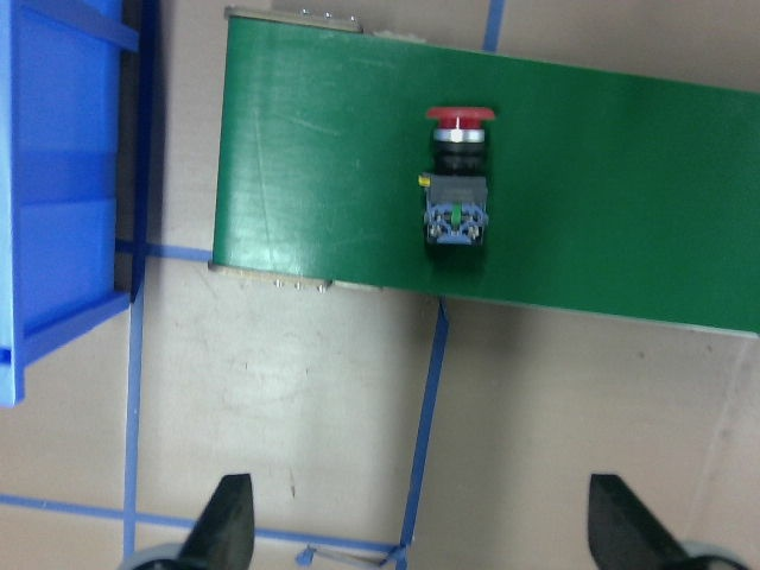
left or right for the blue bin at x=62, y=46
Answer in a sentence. With respect to the fingers, the blue bin at x=62, y=46 is located on the left.
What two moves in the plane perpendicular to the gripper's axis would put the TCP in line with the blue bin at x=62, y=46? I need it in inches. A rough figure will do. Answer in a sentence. The alignment correction needed for the blue bin at x=62, y=46 in the end effector's frame is 8 in to the left and 7 in up.
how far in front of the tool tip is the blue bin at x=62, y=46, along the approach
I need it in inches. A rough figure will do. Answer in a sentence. Along the gripper's pointing direction, the blue bin at x=62, y=46 lies ahead of the fingertips by 7 in.
